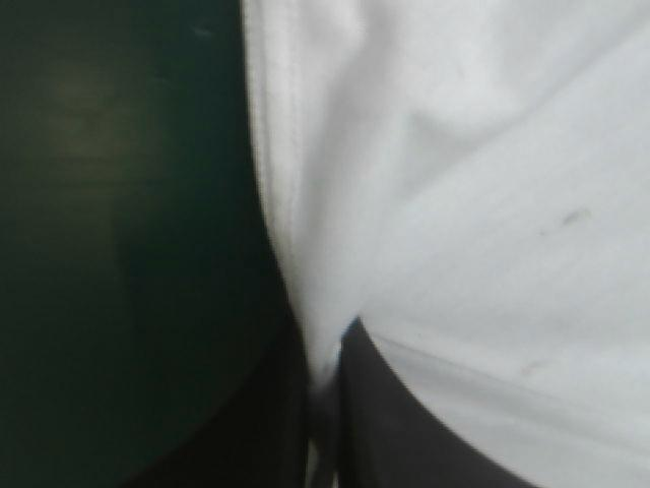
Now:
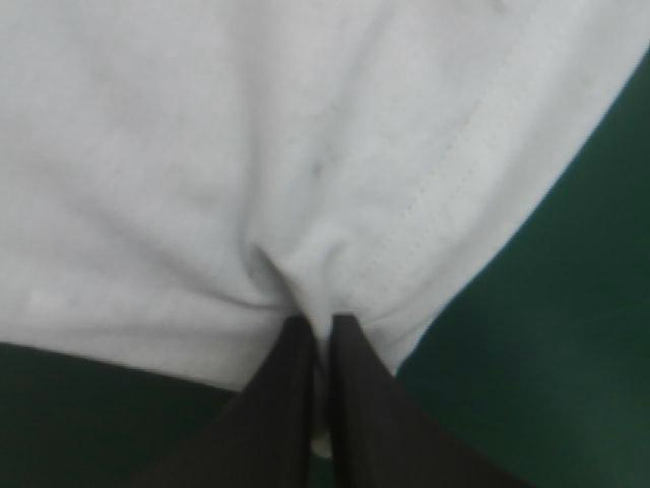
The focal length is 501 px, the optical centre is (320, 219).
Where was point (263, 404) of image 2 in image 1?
on the gripper
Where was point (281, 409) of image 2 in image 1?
on the gripper
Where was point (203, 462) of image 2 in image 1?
on the gripper
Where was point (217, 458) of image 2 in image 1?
on the gripper
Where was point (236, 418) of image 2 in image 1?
on the gripper
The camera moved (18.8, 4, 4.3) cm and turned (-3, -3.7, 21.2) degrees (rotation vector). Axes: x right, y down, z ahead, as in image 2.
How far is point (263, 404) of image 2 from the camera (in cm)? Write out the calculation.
In image 1: it moves with the camera, so can't triangulate
Depth ~ 7.9 cm
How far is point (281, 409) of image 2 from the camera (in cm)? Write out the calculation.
In image 1: it moves with the camera, so can't triangulate
Depth ~ 7.8 cm
